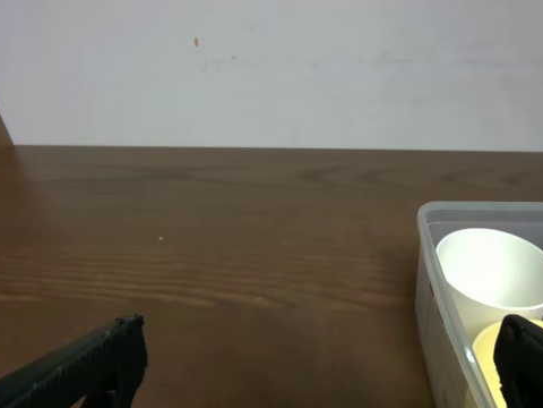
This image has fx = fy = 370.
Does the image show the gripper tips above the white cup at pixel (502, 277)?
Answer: No.
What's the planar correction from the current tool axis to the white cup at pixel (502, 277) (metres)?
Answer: 0.124 metres to the right, 0.077 metres down.
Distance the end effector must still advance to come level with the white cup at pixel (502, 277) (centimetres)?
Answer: 12.5 centimetres.
